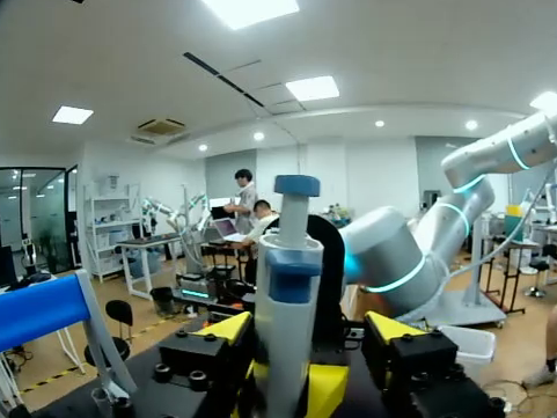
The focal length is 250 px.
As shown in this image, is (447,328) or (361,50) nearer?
(447,328)

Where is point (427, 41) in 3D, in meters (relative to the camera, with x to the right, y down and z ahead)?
(1.359, -1.668, 1.628)

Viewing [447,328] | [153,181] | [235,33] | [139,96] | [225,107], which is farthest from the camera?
[153,181]

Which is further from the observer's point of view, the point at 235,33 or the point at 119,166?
the point at 119,166

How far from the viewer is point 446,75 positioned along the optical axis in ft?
7.099

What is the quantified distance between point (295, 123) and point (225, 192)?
9.310 feet

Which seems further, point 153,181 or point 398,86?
point 153,181

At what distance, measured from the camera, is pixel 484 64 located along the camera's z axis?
1.650 meters

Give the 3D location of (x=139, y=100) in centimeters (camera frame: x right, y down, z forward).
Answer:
(-191.1, -147.7, 271.0)

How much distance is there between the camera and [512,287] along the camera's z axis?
1903 mm

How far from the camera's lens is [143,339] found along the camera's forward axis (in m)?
1.784

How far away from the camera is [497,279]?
7.538 feet

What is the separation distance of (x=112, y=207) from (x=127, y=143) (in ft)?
4.624

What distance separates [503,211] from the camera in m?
3.812

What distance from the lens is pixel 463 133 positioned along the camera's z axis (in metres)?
3.947

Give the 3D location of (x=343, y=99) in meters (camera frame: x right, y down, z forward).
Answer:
(0.918, -1.647, 3.300)

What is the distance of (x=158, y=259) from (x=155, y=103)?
8.752 feet

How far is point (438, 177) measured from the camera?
14.559ft

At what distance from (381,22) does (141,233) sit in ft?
16.845

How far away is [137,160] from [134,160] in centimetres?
6.3

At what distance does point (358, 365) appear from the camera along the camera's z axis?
0.433m

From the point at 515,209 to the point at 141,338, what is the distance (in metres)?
5.463

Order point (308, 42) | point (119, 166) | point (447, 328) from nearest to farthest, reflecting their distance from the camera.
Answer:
point (447, 328)
point (308, 42)
point (119, 166)
